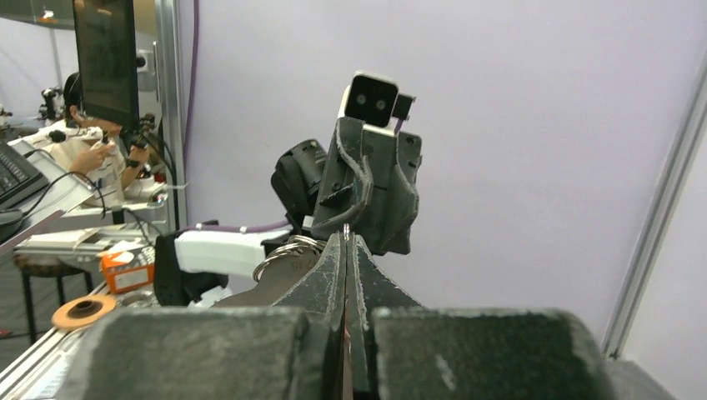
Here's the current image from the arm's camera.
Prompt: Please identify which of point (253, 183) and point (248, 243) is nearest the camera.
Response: point (248, 243)

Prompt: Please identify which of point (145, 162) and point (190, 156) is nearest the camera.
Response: point (190, 156)

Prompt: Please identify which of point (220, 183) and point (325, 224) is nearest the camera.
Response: point (325, 224)

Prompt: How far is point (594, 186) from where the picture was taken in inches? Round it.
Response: 30 inches

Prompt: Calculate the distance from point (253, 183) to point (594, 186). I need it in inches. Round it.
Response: 28 inches

